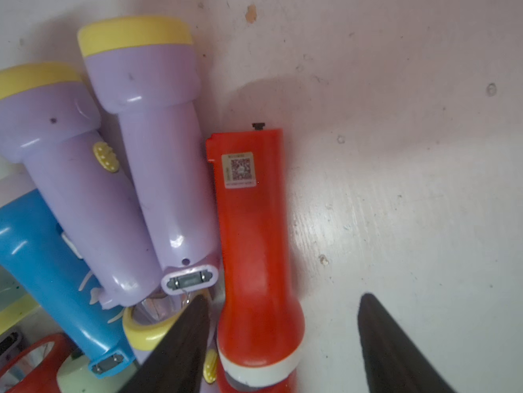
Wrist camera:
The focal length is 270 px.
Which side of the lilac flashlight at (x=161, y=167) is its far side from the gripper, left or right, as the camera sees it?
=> left
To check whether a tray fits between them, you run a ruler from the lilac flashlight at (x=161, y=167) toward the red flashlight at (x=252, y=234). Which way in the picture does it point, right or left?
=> right
